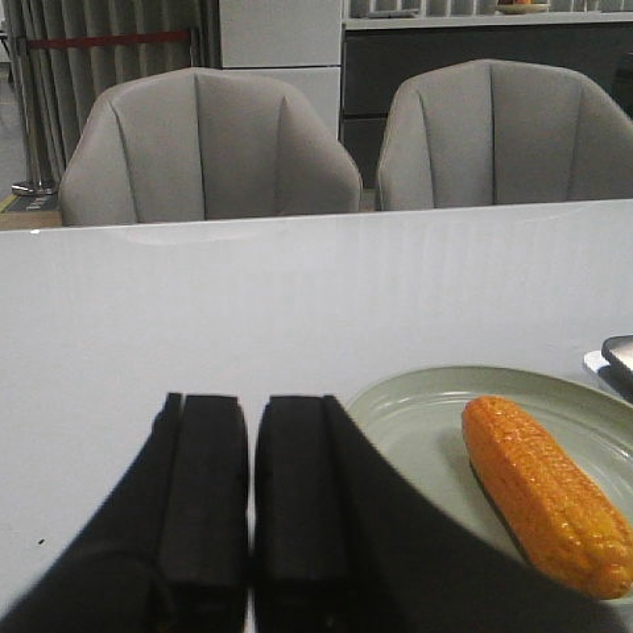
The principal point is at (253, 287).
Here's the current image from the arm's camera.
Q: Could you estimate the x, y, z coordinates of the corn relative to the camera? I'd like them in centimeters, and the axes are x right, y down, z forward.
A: (14.3, 11.1, 28.9)
